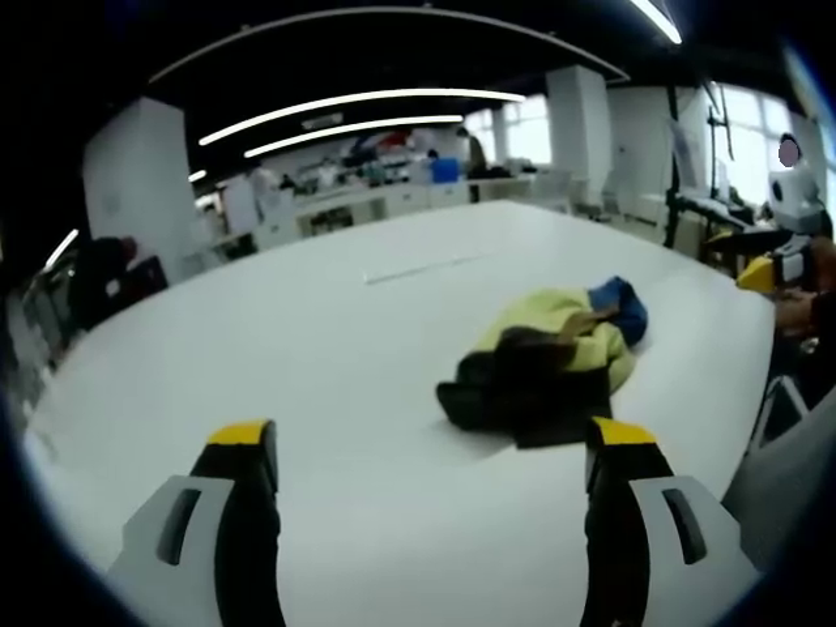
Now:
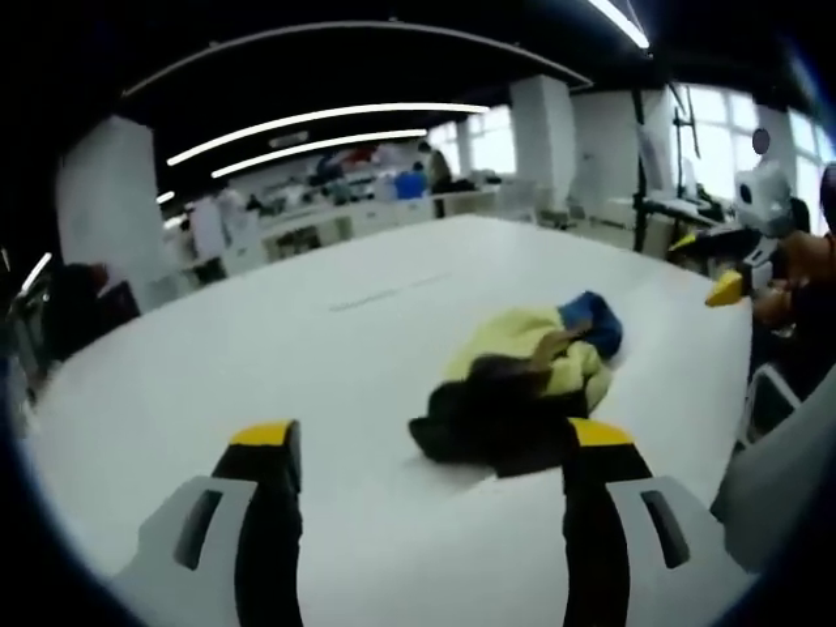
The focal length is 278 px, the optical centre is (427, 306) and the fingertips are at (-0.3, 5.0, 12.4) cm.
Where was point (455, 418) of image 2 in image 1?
[482, 386]
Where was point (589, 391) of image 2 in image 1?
[612, 372]
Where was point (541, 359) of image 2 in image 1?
[568, 335]
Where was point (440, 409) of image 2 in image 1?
[469, 375]
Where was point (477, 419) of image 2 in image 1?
[504, 387]
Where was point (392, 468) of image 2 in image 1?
[415, 434]
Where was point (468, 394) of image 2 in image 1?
[497, 363]
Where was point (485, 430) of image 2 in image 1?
[511, 398]
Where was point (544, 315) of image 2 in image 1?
[573, 296]
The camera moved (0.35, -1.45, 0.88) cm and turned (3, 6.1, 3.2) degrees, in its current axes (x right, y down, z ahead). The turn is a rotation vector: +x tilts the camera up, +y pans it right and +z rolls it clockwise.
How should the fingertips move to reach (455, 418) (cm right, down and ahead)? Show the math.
Match in image 1: (482, 386)
Lens distortion: too large to triangulate
Estimated depth: about 19.6 cm
Right of the camera: about 2.1 cm
Down from the camera: about 8.4 cm
From the fingertips = (right, down, depth) - fingertips = (2.1, 8.4, 19.6) - (-0.3, 5.0, 12.4) = (2.4, 3.4, 7.2) cm
Would the fingertips close on that exact spot? no
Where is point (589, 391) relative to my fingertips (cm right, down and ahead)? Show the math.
Match in image 1: (612, 372)
Lens distortion: too large to triangulate
Estimated depth: about 22.0 cm
Right of the camera: about 15.2 cm
Down from the camera: about 8.0 cm
From the fingertips = (right, down, depth) - fingertips = (15.2, 8.0, 22.0) - (-0.3, 5.0, 12.4) = (15.5, 3.0, 9.6) cm
Would the fingertips close on that exact spot? no
